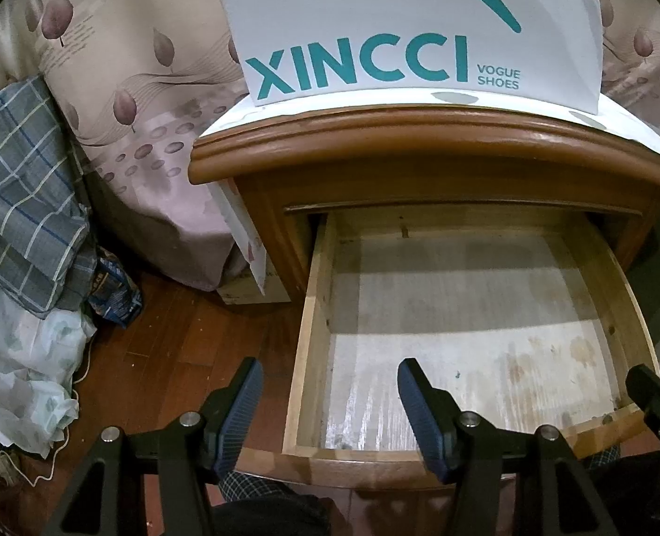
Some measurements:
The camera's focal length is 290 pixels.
(1) Locate the pulled-out drawer and estimate the distance from the camera (millimeters). Don't guess: give 'can't see it' if it isn't shown.
Solution: column 311, row 336, 234 millimetres
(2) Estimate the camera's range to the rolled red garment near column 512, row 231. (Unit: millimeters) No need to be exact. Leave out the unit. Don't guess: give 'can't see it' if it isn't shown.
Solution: can't see it
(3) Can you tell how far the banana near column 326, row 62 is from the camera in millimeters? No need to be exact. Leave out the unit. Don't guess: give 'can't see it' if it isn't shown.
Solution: can't see it
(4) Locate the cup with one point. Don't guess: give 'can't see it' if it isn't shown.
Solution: can't see it
